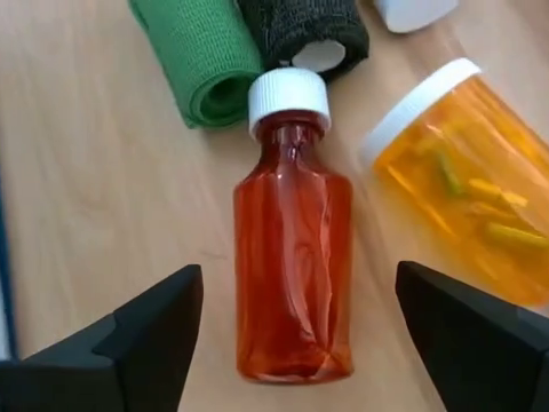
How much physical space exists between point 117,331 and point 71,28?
178 mm

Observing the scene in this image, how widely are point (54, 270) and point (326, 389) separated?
11.8 centimetres

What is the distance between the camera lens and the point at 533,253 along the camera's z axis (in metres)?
0.100

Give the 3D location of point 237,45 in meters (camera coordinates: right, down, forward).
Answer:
(-0.013, -0.055, 0.127)

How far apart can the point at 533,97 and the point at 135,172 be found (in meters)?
0.158

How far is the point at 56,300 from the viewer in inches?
5.79

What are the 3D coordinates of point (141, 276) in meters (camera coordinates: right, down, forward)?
(-0.053, 0.028, 0.144)

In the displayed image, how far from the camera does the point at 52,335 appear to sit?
0.472 feet

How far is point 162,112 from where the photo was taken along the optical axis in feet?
0.532

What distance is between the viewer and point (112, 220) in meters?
0.152

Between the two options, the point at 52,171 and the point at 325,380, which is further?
the point at 52,171

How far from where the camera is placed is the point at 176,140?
6.21 inches

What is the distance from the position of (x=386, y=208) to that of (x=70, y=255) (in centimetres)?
12.8

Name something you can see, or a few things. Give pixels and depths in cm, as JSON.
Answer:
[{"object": "black roll", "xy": [307, 33], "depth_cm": 12.0}, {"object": "red-orange bottle", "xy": [293, 275], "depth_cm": 10.5}, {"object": "orange vial", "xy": [488, 182], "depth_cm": 10.3}, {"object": "green roll", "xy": [203, 57], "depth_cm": 12.5}]

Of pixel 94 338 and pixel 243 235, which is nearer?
pixel 94 338

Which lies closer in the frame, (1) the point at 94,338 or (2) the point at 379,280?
(1) the point at 94,338

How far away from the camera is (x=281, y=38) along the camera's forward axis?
0.121 m

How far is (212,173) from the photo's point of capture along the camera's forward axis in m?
0.151
